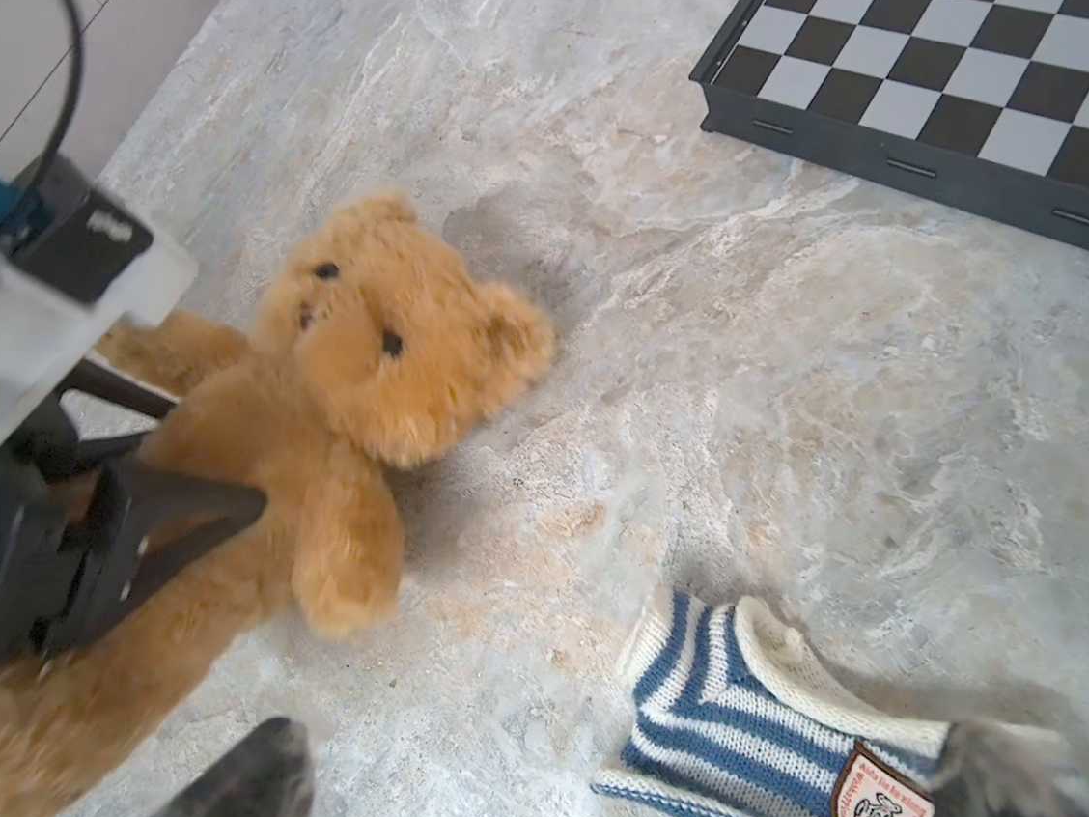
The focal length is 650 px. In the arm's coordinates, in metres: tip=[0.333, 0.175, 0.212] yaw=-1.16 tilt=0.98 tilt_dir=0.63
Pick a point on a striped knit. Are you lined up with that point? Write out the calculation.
Striped knit: pixel (748, 722)
Going straight down, the gripper lands at: (749, 751)
Gap right in the picture ~ 0.002 m
Gap up in the picture ~ 0.009 m
Picture right, in the arm's axes = (cos(yaw), sin(yaw)) = (cos(-1.16), sin(-1.16)) = (0.399, -0.917)
Picture up, in the arm's axes = (-sin(yaw), cos(yaw)) = (0.917, 0.399)
Move = gap right * picture right + gap up * picture up = 0.002 * (0.399, -0.917) + 0.009 * (0.917, 0.399) = (0.009, 0.002) m
Target = tip + move = (0.333, 0.175) + (0.009, 0.002) = (0.342, 0.177) m
Length of the move = sqrt(0.009**2 + 0.002**2) = 0.009 m
Lined up (within 0.02 m)? 0.009 < 0.02, so yes
